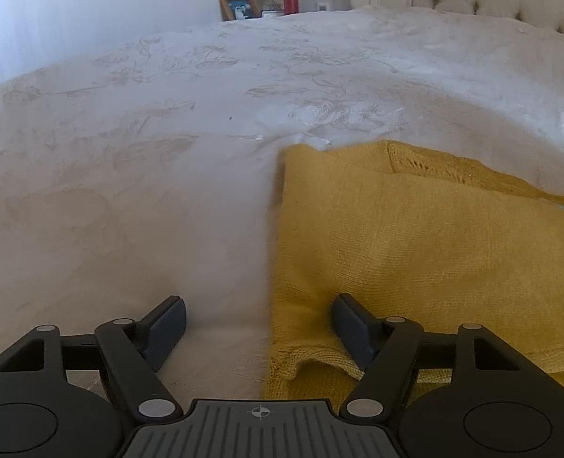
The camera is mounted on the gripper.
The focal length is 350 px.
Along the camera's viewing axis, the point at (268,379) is 0.101 m out.
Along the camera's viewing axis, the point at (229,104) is 0.277 m out.
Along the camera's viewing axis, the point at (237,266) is 0.136 m out.
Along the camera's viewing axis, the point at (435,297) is 0.120 m out.
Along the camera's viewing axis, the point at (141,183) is 0.184 m out.
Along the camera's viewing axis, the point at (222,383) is 0.098 m out.
